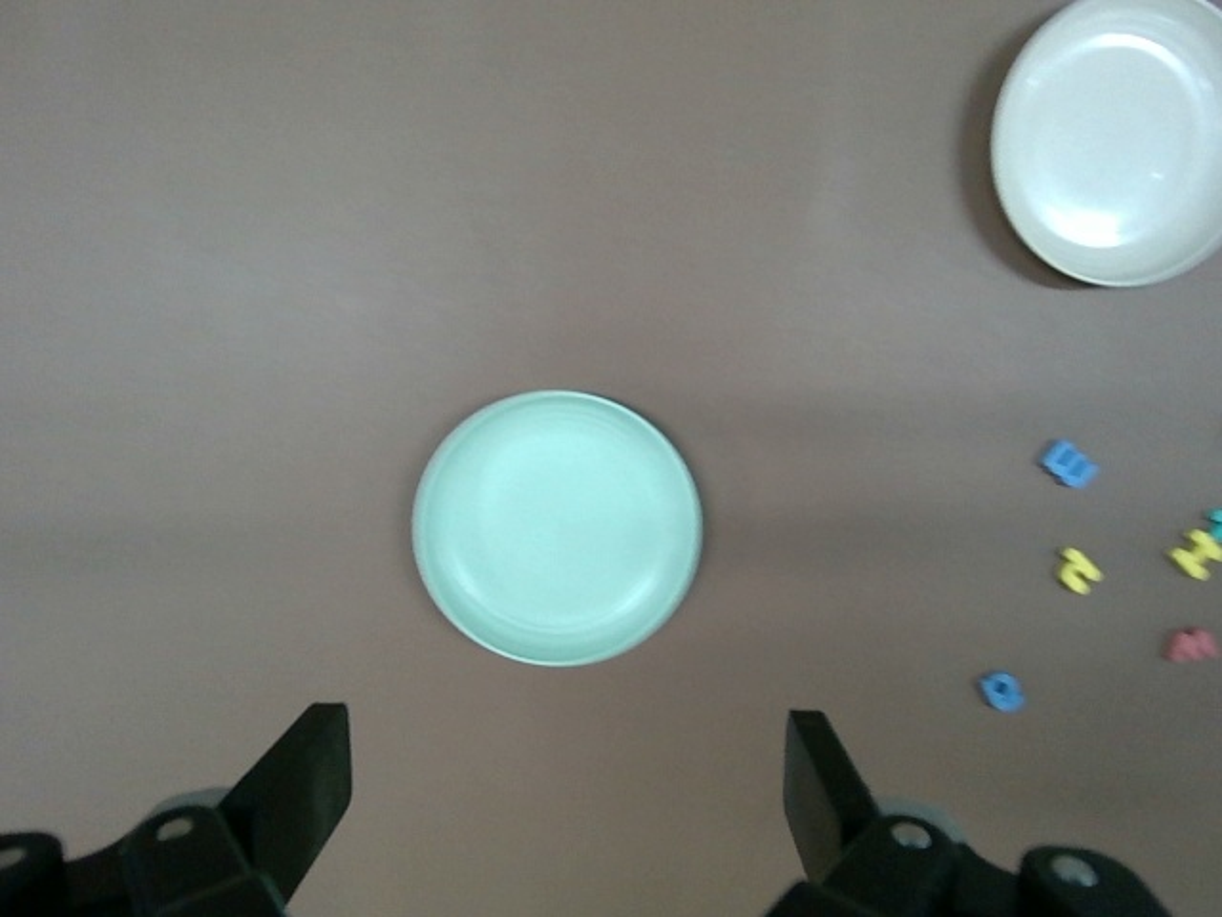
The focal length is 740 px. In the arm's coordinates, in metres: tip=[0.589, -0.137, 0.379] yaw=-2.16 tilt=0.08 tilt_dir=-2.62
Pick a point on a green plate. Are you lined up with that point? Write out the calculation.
Green plate: at (558, 507)
Going straight down, the gripper lands at: (566, 488)
Gap right in the image: about -0.006 m
Gap up in the image: about -0.013 m
Image right, in the arm's axes = (cos(yaw), sin(yaw)) = (cos(-2.16), sin(-2.16)) = (-0.556, -0.831)
Image up, in the arm's axes = (-sin(yaw), cos(yaw)) = (0.831, -0.556)
Move = gap right * image right + gap up * image up = -0.006 * (-0.556, -0.831) + (-0.013) * (0.831, -0.556) = (-0.007, 0.012) m
Goal = tip + move = (0.589, -0.137) + (-0.007, 0.012) = (0.582, -0.125) m
Distance to move = sqrt((-0.007)^2 + 0.012^2) = 0.014 m
Lined up (within 0.02 m)? 0.014 < 0.02, so yes
